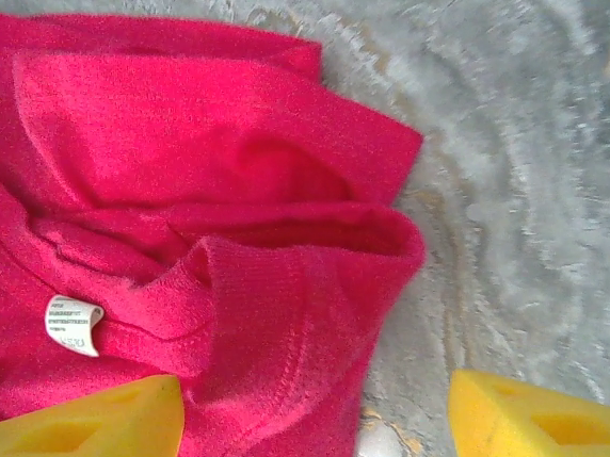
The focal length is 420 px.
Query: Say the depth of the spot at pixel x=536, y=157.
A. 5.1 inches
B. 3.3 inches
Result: A
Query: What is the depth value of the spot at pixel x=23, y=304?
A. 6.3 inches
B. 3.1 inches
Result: A
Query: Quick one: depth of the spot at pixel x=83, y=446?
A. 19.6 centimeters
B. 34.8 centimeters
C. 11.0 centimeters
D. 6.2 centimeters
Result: D
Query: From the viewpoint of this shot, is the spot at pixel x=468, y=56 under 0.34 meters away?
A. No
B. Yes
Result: B
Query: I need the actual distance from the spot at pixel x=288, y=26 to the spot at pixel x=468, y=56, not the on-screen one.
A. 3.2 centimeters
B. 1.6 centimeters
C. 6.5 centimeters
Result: C
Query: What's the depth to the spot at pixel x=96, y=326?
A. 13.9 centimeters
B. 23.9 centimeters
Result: A
